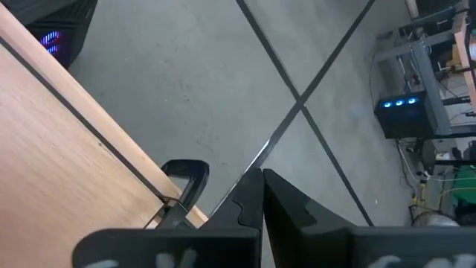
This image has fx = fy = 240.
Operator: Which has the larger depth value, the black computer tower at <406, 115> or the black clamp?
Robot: the black computer tower
